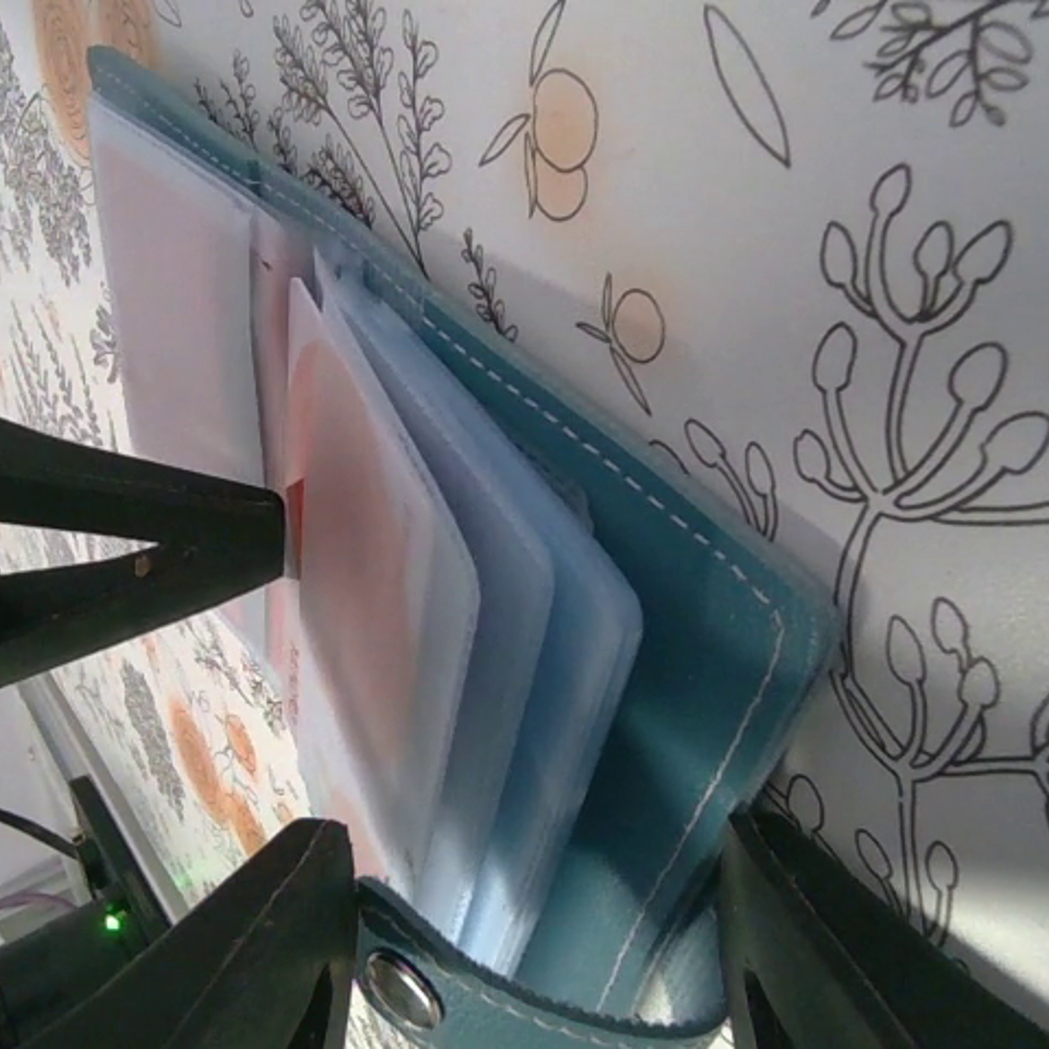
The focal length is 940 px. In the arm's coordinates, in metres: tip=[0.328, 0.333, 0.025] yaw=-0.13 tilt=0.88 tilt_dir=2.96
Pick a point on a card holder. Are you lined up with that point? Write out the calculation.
Card holder: pixel (735, 610)
Spot straight below the gripper: (612, 830)
Offset right in the image ≈ 0.011 m
Offset up in the image ≈ 0.029 m
Image right, in the arm's axes = (cos(yaw), sin(yaw)) = (cos(-0.13), sin(-0.13)) = (0.992, -0.130)
Image up, in the arm's axes = (-sin(yaw), cos(yaw)) = (0.130, 0.992)
Move = offset right × image right + offset up × image up = 0.011 × (0.992, -0.130) + 0.029 × (0.130, 0.992) = (0.015, 0.027) m
New position = tip + move = (0.328, 0.333) + (0.015, 0.027) = (0.343, 0.360) m
Distance to move = √(0.015² + 0.027²) = 0.031 m
Lined up (within 0.02 m)? 0.031 ≥ 0.02, so no
